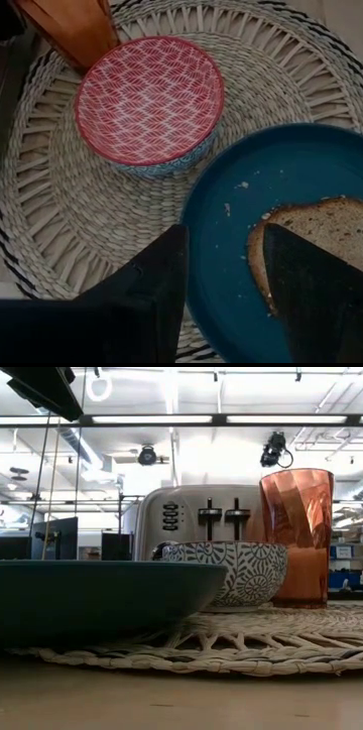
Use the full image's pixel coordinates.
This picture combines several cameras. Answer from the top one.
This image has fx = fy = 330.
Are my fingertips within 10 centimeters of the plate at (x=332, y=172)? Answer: no
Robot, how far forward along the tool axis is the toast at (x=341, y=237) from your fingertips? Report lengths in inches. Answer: 5.0 inches
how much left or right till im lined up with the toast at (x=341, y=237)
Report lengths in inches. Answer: 3.9 inches to the right
